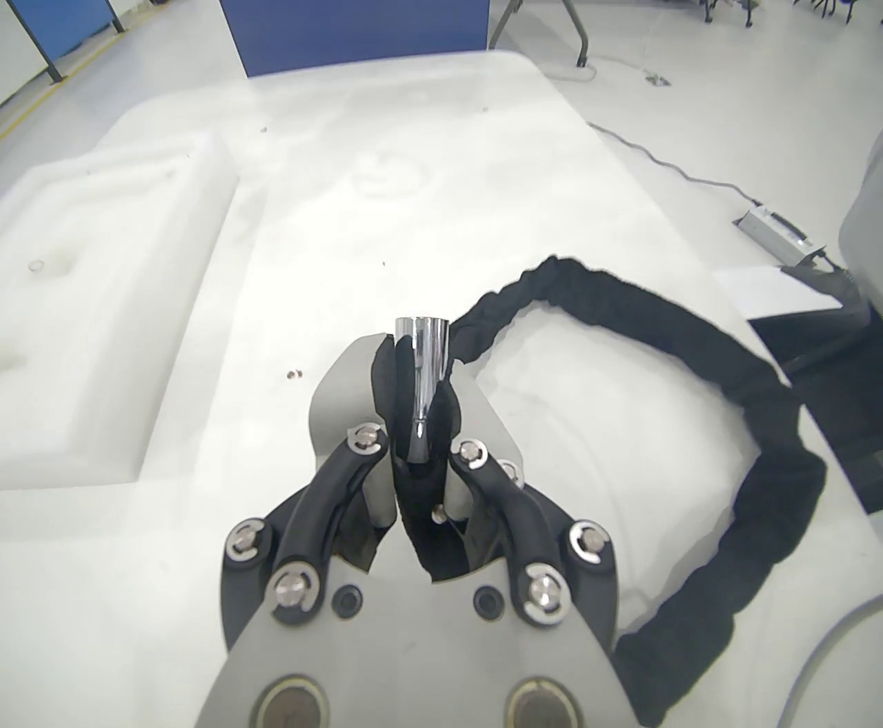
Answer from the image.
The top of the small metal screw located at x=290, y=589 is 10 centimeters above the table.
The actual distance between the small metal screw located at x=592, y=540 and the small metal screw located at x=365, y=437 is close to 6 centimeters.
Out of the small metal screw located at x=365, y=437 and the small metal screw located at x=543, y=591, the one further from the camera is the small metal screw located at x=365, y=437.
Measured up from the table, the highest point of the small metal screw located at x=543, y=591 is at 10 centimeters.
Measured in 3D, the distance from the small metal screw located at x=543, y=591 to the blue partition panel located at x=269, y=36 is 75 centimeters.
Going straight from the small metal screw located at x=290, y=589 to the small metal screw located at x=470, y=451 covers 5 centimeters.
